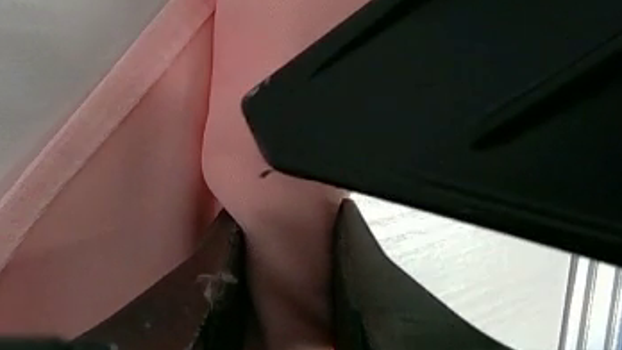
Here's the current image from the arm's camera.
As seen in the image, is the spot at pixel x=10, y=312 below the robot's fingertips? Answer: yep
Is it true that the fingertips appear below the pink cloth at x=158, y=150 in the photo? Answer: yep
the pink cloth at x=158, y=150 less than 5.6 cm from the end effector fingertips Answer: yep
